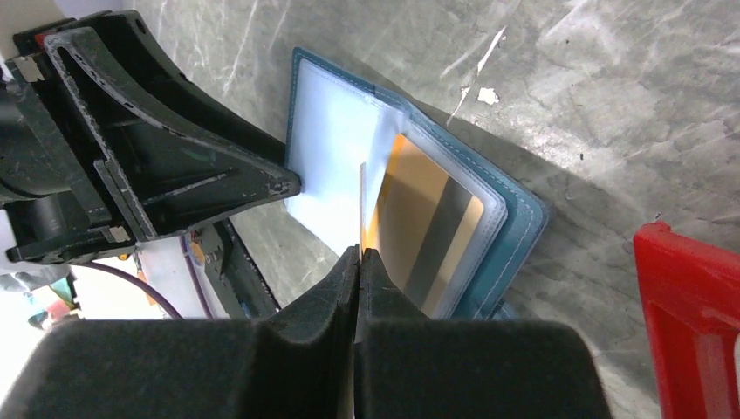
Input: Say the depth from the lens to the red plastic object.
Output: Roughly 7.2 cm from the viewpoint.
